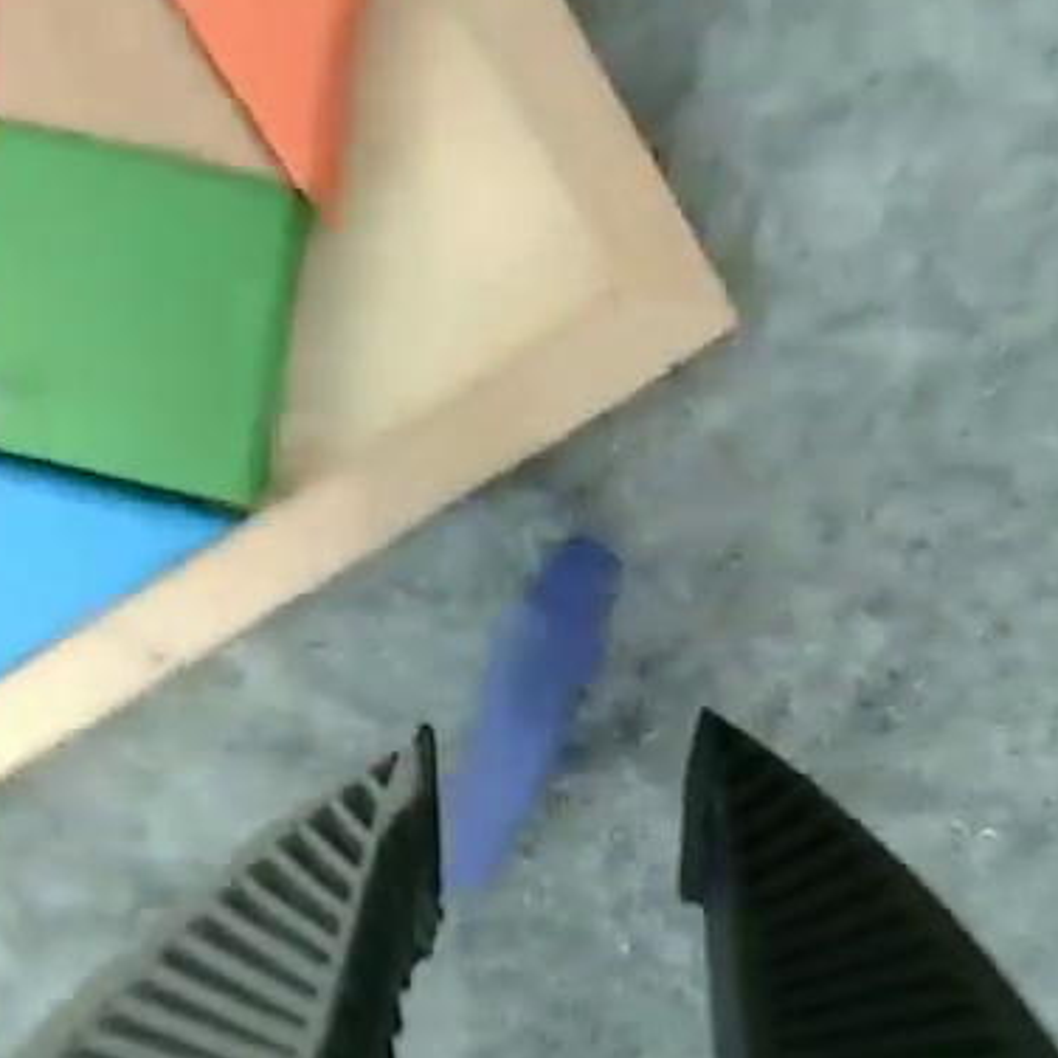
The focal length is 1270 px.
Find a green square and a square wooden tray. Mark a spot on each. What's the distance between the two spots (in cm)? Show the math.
Green square: at (125, 285), depth ≈ 14.1 cm
Square wooden tray: at (513, 277), depth ≈ 14.6 cm
Gap across the image ≈ 4.3 cm
Depth gap = 14.6 - 14.1 = 0.5 cm
Total distance = √(gap across the image² + depth gap²) = √(4.3² + 0.5²) = 4.3 cm
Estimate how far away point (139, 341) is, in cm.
14.3
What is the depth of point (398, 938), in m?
0.111
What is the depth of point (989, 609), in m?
0.159
